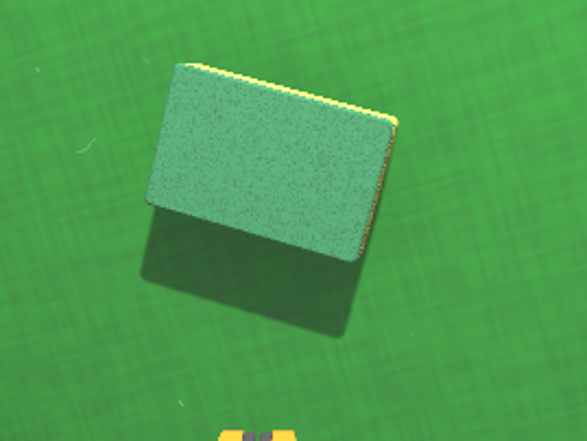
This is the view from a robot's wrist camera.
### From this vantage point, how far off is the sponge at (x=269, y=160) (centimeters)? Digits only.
38.5

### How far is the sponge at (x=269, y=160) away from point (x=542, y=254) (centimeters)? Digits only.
11.8

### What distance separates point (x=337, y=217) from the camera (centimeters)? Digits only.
38.4

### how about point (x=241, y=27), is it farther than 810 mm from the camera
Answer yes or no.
no

